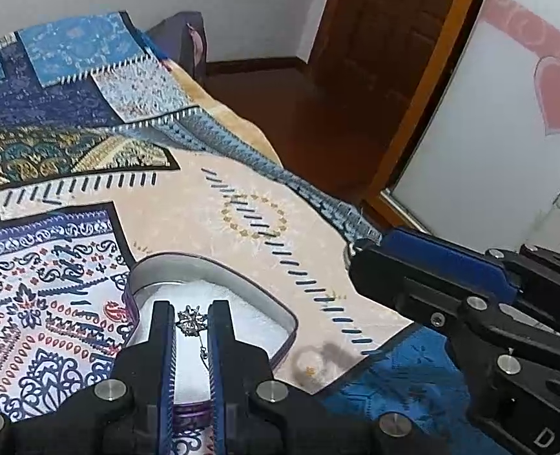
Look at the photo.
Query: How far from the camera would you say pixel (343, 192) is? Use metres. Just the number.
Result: 1.53
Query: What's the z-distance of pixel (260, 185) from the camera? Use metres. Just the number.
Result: 0.36
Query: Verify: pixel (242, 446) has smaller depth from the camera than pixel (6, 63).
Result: Yep
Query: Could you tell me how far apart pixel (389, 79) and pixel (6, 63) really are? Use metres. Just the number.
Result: 1.68
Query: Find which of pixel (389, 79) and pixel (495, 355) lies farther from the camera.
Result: pixel (389, 79)
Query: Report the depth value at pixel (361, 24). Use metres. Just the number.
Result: 1.79
